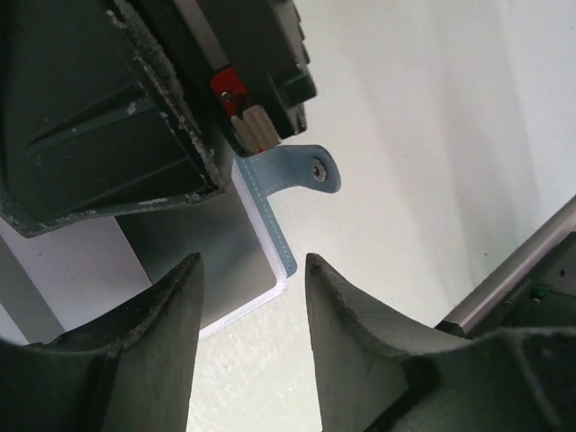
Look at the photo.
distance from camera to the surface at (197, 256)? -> About 14.2 centimetres
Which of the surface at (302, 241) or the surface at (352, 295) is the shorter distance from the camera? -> The surface at (352, 295)
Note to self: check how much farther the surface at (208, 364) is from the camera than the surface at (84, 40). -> About 11.1 centimetres
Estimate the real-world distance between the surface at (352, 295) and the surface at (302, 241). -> About 10.4 centimetres
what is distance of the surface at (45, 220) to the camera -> About 10.4 centimetres
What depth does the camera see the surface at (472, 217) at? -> About 28.3 centimetres
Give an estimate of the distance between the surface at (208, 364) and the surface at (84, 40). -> About 15.2 centimetres
